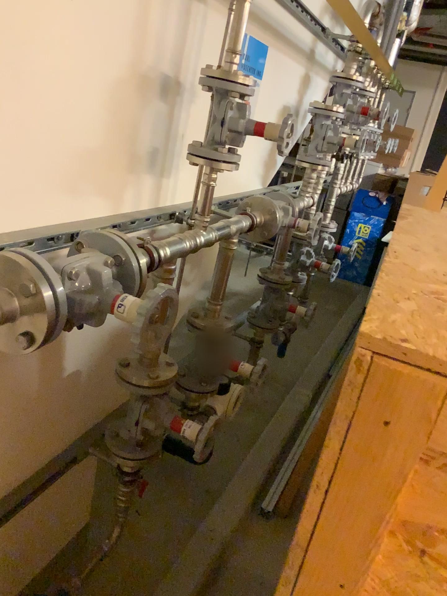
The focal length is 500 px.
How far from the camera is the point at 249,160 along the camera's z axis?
6.95ft

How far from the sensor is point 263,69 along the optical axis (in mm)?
1902

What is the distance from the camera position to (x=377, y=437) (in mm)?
426

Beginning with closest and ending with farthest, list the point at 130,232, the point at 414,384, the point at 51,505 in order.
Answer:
1. the point at 414,384
2. the point at 130,232
3. the point at 51,505

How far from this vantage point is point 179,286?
169 centimetres

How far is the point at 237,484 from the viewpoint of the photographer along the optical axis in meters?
2.12

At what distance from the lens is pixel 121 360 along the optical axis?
56.6 inches

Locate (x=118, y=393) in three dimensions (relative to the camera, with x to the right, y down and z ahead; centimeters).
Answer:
(-34, 33, 160)

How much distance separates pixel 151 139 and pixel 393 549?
1.14m

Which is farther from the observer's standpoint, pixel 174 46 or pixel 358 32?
pixel 358 32

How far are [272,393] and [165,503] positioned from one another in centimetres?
109

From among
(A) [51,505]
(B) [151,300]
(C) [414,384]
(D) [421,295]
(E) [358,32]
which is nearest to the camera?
(C) [414,384]

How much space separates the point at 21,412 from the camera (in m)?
1.21

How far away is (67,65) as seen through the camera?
3.19 feet

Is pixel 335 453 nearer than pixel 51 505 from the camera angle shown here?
Yes

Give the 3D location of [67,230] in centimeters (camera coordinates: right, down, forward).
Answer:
(-34, -13, 108)

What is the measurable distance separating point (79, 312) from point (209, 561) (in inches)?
50.6

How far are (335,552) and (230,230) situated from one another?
1.12 meters

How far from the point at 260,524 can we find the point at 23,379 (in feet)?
4.35

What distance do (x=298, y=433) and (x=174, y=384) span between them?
1069 millimetres

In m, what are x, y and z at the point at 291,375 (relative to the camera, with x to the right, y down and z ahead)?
(0.43, 0.52, 3.12)

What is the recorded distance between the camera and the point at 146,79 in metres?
1.22

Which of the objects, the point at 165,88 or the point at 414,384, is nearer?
the point at 414,384
